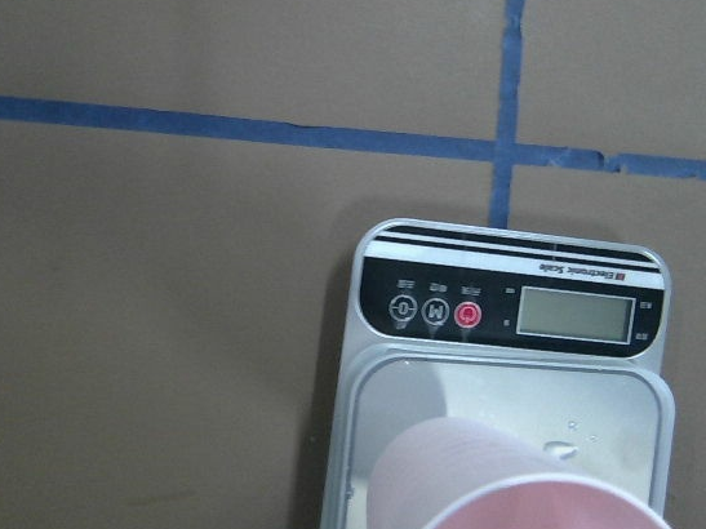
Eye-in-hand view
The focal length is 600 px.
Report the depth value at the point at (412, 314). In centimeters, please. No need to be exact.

Somewhere near 26 centimeters.

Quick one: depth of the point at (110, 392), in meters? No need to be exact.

That's 0.26 meters.

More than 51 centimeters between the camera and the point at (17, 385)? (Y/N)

N

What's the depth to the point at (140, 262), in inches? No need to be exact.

Estimated at 10 inches.

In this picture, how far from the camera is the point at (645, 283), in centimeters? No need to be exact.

About 28 centimeters.

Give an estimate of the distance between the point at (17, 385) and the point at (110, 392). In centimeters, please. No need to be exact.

Best guess: 4 centimeters.

